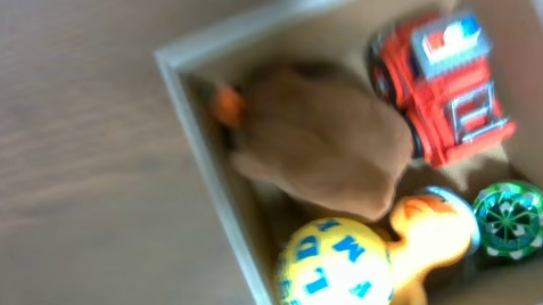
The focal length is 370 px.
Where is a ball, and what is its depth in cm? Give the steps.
Pixel: (332, 269)
Edge pixels: (277, 287), (389, 269)
Size in the image = √((389 − 277)² + (287 − 269)²) = 113 px
Actual size ≈ 5.9 cm
Depth = focal length × actual size ÷ size in the image = 370 × 5.9 ÷ 113 = 19.3 cm
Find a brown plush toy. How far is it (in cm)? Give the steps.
Pixel: (322, 141)
Edge pixels: (217, 89), (403, 169)
Size in the image = √((403 − 217)² + (169 − 89)²) = 202 px
Actual size ≈ 11.5 cm
Depth = focal length × actual size ÷ size in the image = 370 × 11.5 ÷ 202 = 21.1 cm
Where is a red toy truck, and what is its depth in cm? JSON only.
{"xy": [429, 73], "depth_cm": 20.9}
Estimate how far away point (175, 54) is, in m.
0.176
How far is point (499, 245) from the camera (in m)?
0.256
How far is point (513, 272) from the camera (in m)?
0.244
